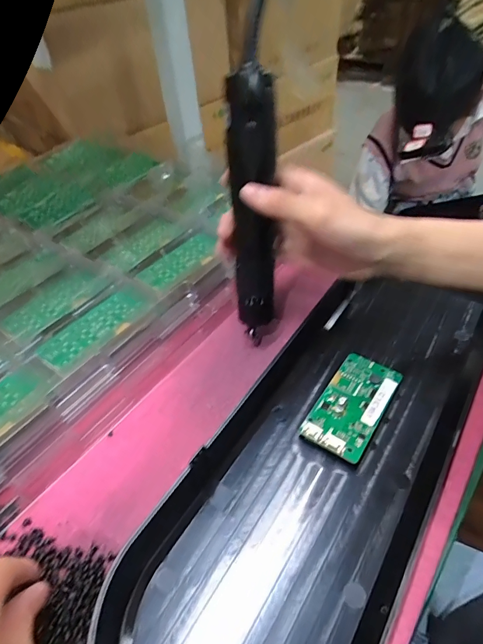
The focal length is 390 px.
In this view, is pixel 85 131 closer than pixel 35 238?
No

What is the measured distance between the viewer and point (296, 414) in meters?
0.318

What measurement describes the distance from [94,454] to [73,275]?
0.192 meters

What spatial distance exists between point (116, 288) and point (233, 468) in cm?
20.6

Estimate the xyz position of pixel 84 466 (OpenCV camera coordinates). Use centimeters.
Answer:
(-12.1, 11.2, 30.1)

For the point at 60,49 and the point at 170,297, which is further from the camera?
the point at 60,49

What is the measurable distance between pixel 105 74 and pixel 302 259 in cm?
86.0

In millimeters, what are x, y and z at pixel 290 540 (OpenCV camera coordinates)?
(32, 142, 253)

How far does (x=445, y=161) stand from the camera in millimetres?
1028

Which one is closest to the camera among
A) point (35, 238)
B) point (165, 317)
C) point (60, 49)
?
point (165, 317)

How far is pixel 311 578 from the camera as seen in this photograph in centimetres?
23.8

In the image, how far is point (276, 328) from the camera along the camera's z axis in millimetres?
392

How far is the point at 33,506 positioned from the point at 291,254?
0.922ft

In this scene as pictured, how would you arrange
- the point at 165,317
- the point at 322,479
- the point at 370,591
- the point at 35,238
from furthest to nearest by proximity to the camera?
the point at 35,238, the point at 165,317, the point at 322,479, the point at 370,591

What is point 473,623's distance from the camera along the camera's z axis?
1.172 feet

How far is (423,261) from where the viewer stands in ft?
0.977

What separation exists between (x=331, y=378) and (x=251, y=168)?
185 mm

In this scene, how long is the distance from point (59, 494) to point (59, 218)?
13.26 inches

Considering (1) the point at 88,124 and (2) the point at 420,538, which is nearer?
(2) the point at 420,538

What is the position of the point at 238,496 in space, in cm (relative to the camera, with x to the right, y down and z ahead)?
(-0.2, 12.3, 27.5)

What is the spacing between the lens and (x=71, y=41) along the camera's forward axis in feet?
2.860

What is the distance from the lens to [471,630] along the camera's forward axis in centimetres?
35.4

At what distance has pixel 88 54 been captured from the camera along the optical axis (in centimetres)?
88.5
